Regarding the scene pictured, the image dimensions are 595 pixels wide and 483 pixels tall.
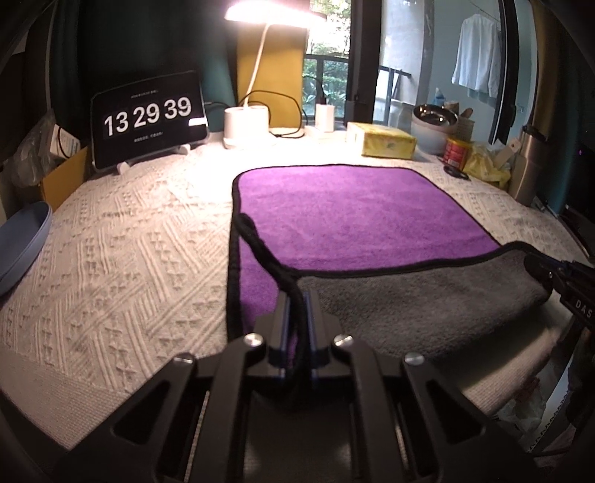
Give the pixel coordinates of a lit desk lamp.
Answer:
(268, 22)

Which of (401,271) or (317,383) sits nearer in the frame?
(317,383)

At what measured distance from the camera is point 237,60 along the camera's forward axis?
0.355 metres

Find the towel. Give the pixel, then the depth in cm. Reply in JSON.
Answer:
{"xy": [353, 219], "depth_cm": 21.8}

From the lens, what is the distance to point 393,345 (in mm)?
107

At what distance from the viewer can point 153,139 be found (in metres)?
0.349

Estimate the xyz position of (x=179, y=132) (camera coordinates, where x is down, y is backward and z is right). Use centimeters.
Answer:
(-21.5, -37.3, -23.0)

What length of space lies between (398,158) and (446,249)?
0.280 metres

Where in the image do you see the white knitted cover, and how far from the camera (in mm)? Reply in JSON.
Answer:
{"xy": [123, 268], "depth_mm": 157}

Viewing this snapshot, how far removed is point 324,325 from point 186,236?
0.160 meters

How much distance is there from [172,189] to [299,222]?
18.1 centimetres

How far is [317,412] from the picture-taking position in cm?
9.0

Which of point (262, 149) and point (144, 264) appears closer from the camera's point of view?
point (144, 264)

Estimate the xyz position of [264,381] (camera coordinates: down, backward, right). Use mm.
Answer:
(46, -63, -10)

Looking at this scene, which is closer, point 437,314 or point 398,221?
point 437,314

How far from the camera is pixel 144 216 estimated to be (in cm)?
21.7

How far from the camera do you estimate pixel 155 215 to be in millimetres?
219

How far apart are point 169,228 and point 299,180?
167mm

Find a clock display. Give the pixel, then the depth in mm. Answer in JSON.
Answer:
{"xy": [148, 119], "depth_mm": 335}

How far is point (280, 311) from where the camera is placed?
0.097 meters

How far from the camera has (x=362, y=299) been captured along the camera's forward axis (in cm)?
13.7

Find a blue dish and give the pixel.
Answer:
(22, 245)
